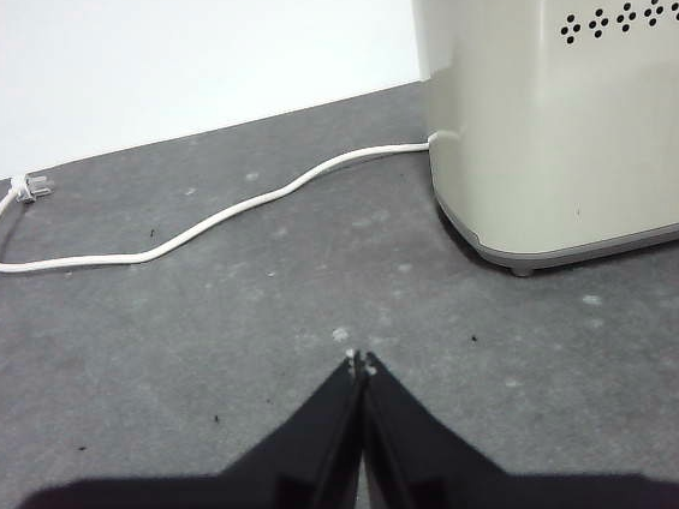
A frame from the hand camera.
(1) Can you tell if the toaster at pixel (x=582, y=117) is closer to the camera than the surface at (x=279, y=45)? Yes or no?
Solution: yes
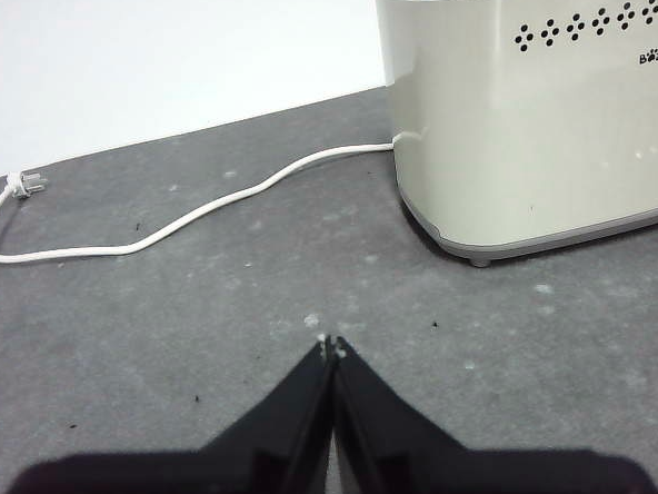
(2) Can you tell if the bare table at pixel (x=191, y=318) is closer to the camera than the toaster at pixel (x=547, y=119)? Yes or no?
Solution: no
